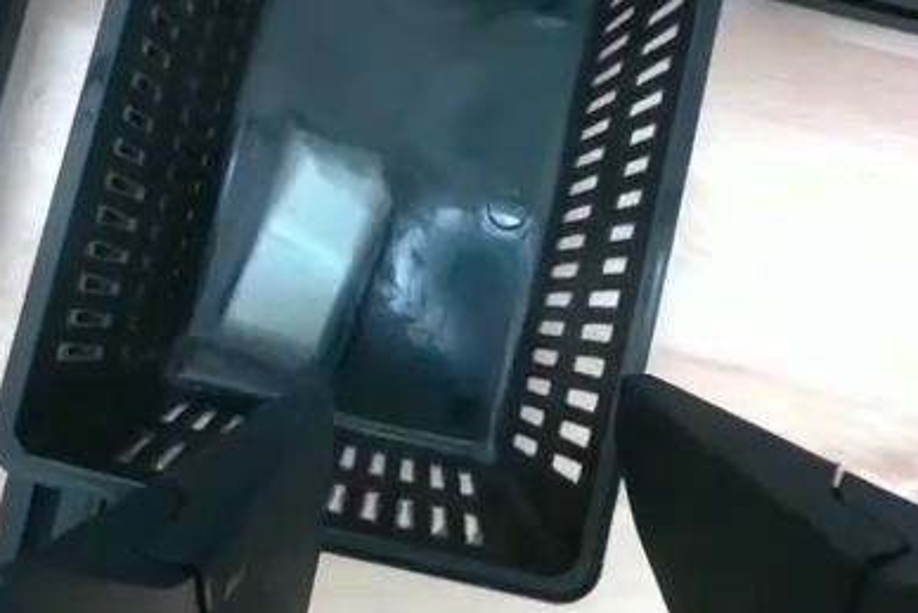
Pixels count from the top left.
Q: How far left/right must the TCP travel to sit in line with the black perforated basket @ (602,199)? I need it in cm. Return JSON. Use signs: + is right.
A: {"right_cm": 3.1}
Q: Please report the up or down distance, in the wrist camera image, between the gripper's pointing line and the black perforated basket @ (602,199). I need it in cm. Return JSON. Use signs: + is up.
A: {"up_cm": 1.4}
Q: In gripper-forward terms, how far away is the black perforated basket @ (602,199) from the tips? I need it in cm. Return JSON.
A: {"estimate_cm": 6.7}
